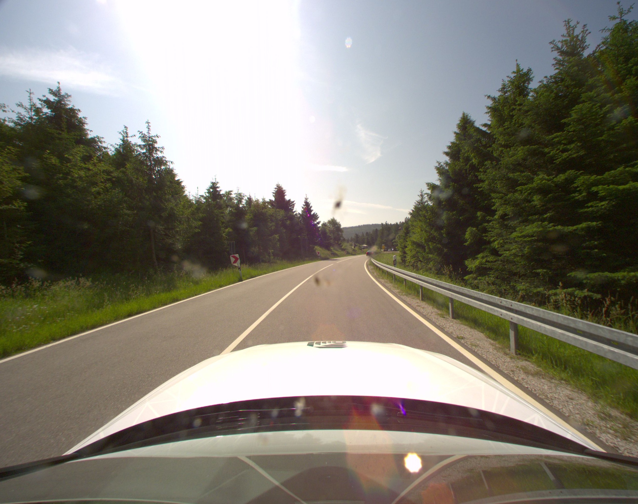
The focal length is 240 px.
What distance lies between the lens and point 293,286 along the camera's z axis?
1045cm

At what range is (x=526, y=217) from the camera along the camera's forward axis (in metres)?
8.95

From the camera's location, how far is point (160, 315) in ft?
20.5

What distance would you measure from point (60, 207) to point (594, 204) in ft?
67.4

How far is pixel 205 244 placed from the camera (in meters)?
21.7

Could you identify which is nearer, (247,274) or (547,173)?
(547,173)

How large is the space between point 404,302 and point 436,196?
49.9 ft

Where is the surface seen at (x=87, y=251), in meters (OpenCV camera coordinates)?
(-12.04, 0.03, 12.20)

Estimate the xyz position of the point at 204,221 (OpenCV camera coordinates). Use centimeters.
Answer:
(-1088, -260, 2188)

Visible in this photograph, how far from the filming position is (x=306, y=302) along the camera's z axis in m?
7.08

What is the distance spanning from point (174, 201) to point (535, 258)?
1825 cm

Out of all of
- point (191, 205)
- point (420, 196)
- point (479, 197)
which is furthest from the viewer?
point (420, 196)

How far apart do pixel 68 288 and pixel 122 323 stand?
4274 mm

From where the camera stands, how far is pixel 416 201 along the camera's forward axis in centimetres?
3237

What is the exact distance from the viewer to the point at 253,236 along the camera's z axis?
29.7m

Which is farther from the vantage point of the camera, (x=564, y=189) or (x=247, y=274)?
(x=247, y=274)

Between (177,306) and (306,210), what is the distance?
41.4 meters

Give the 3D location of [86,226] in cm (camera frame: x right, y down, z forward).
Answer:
(-1163, -115, 1169)

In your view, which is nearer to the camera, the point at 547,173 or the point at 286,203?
the point at 547,173

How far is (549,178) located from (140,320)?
550 inches

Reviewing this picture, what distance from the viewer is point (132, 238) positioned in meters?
14.1

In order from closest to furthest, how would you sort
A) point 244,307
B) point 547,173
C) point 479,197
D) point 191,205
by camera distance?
1. point 244,307
2. point 547,173
3. point 479,197
4. point 191,205

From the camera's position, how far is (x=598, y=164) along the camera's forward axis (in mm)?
7560
